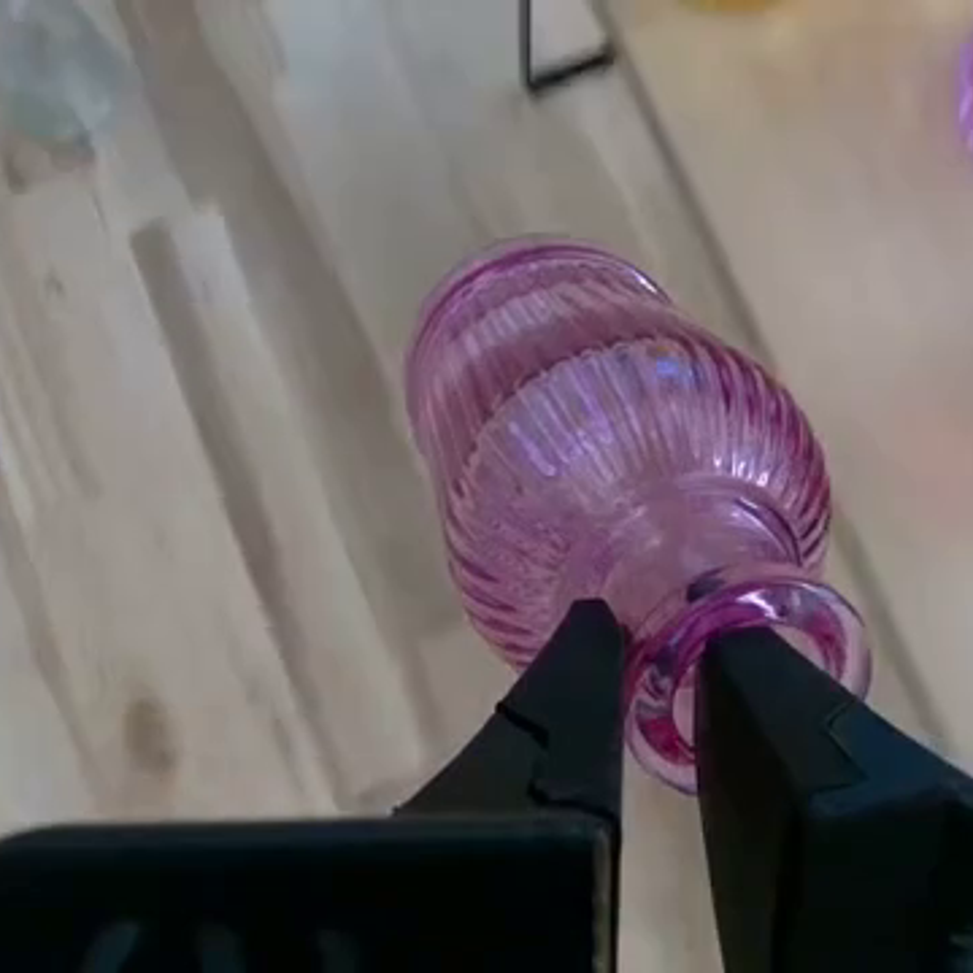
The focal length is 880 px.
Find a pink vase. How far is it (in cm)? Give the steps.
Pixel: (617, 447)
Opposite edges: (463, 592), (793, 403)
Apparent size = √((793 - 463)² + (592 - 403)²) = 380 px
Real size ≈ 5.6 cm
Distance = focal length · real size / apparent size = 880 · 5.6 / 380 = 13.0 cm
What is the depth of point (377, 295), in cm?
41.0
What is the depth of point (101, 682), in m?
0.381
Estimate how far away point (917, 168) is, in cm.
26.7
